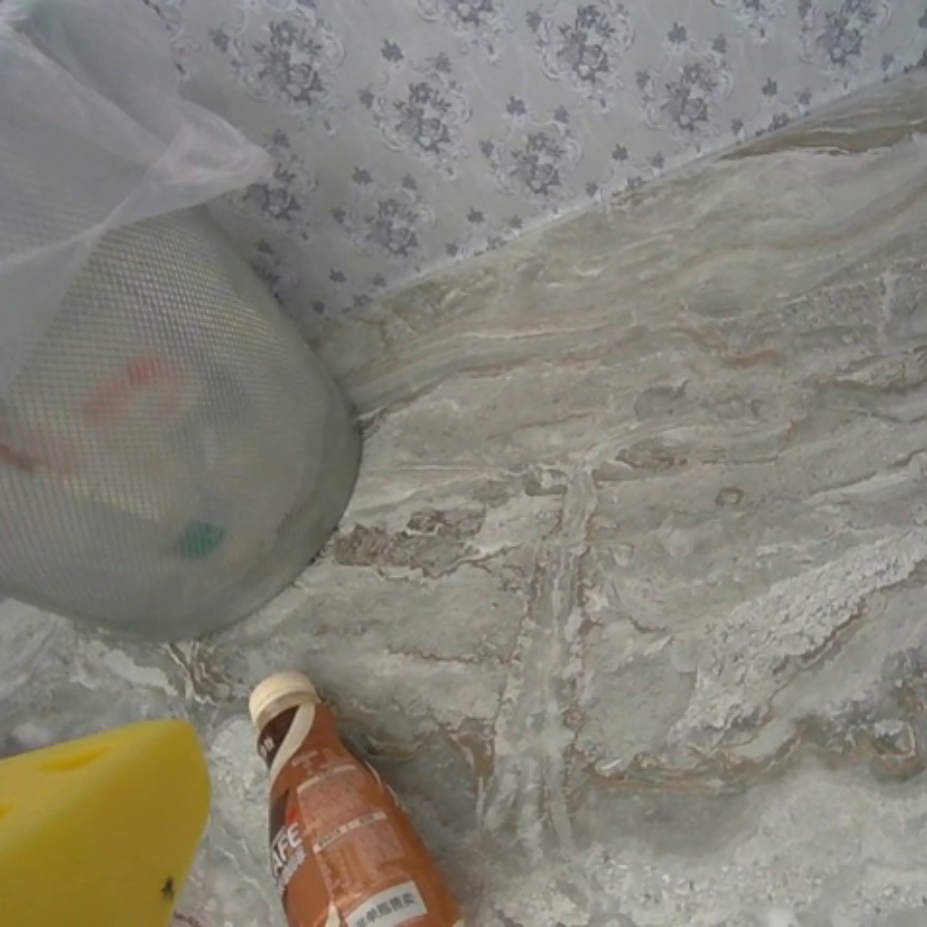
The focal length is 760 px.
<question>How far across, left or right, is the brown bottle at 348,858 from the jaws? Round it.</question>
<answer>0.09m left</answer>
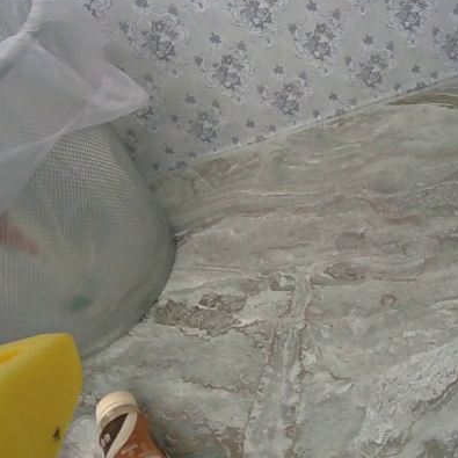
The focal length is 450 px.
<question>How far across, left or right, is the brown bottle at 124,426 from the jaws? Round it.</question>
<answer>0.14m left</answer>
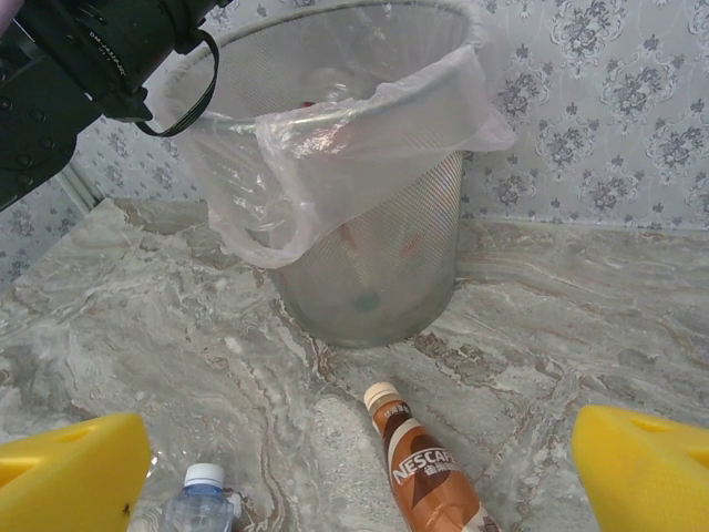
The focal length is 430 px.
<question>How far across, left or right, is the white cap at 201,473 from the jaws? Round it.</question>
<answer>0.13m left</answer>
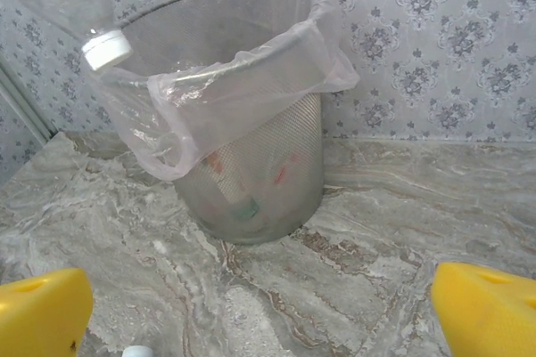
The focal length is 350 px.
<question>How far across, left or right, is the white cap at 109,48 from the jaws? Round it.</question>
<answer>0.11m left</answer>
